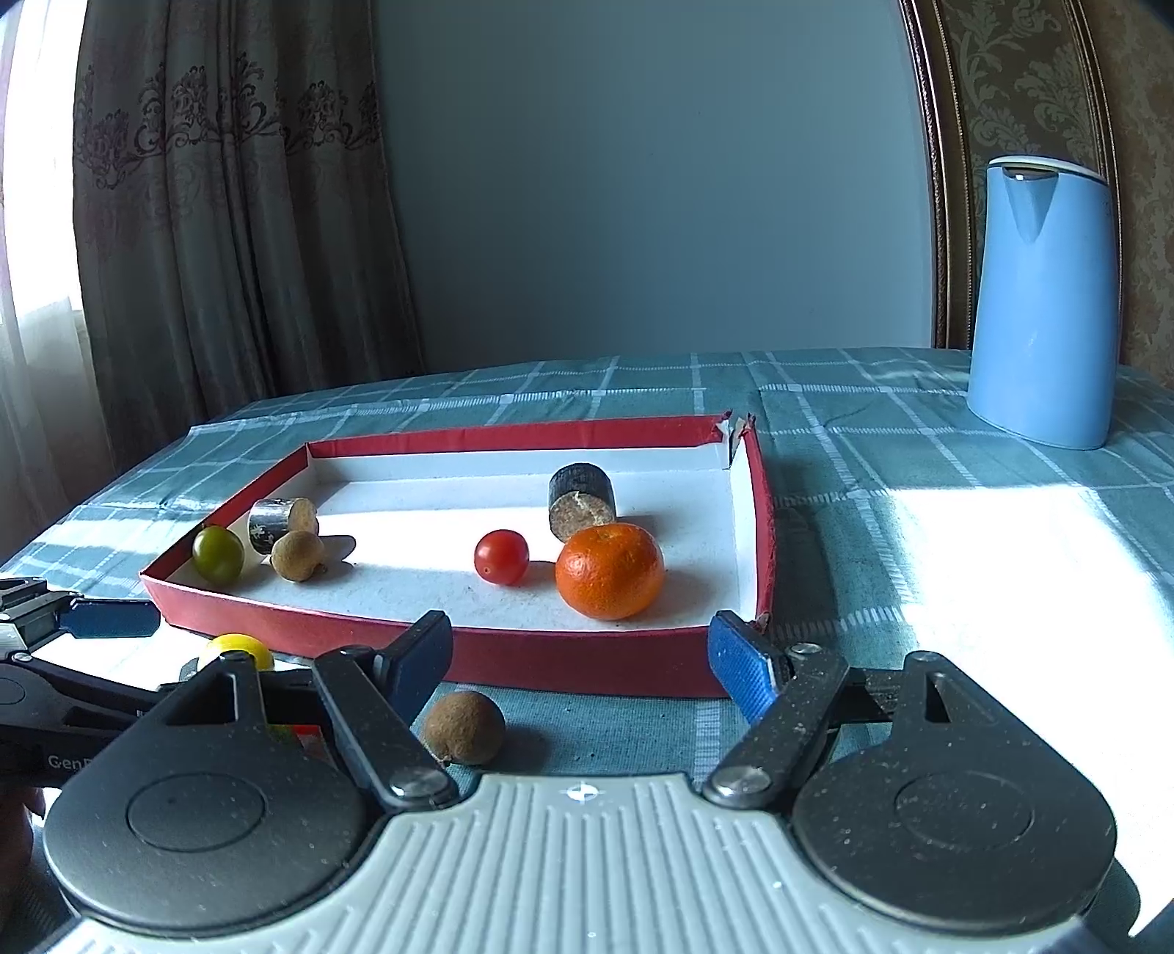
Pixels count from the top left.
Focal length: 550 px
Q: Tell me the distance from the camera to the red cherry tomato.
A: Looks like 9.9 in.
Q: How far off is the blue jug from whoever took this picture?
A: 13.1 in.
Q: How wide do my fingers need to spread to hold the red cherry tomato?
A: About 1.0 in across.
